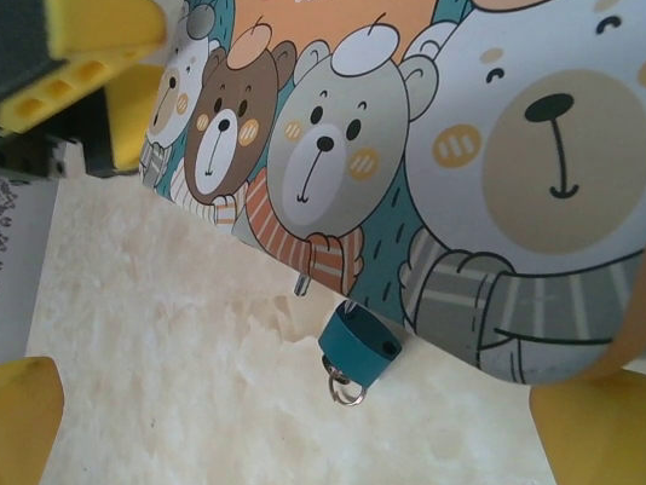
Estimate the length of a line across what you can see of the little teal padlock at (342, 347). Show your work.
Actual size ≈ 2.3 cm
Edge pixels: (322, 332), (378, 376)
Apparent size = √((378 - 322)² + (376 - 332)²) = 71 px
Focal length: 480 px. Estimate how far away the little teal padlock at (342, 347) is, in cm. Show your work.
Distance from the camera = focal length × actual size / apparent size = 480 × 2.3 / 71 = 15.5 cm
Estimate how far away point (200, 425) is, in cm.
25.2
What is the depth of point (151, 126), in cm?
18.8
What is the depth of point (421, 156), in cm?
8.4
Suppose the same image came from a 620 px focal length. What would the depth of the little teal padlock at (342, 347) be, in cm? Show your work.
Distance from the camera = focal length × actual size / apparent size = 620 × 2.3 / 71 = 20.1 cm
